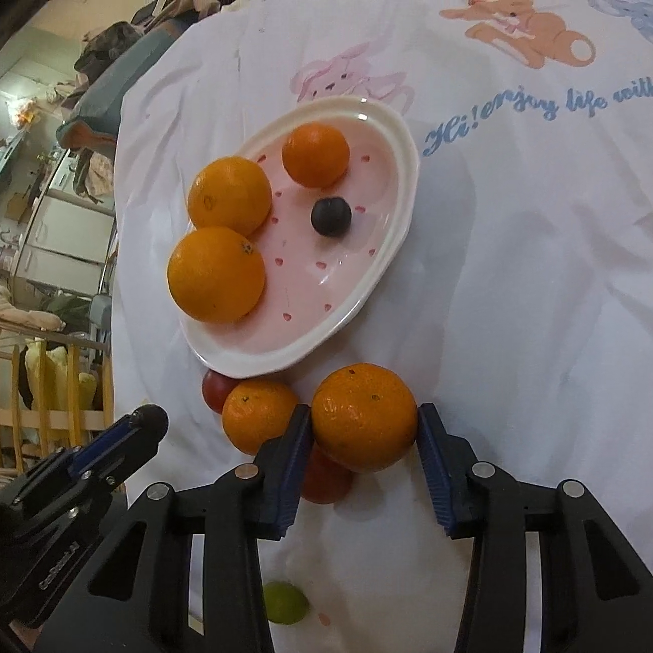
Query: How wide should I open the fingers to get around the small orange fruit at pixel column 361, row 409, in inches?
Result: I'd put it at 1.6 in.
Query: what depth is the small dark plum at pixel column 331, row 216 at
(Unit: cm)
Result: Looks like 16.0 cm.
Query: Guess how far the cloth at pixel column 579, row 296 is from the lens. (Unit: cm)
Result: The depth is 10.7 cm.
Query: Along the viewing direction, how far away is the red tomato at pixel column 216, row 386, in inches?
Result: 6.7 in or so.
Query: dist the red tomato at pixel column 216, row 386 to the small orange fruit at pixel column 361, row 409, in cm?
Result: It's about 10.9 cm.
